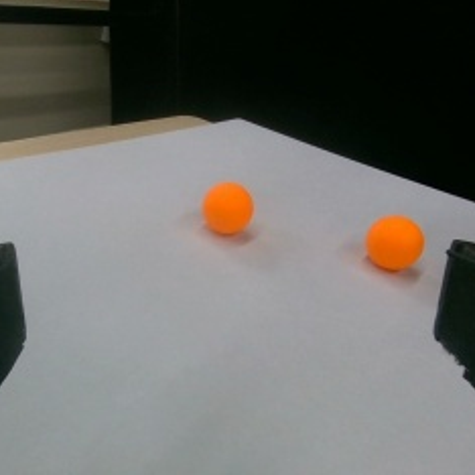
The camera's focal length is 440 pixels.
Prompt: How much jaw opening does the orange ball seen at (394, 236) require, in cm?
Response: 3.8 cm.

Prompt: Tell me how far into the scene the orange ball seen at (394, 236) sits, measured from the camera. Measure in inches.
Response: 12.3 in.

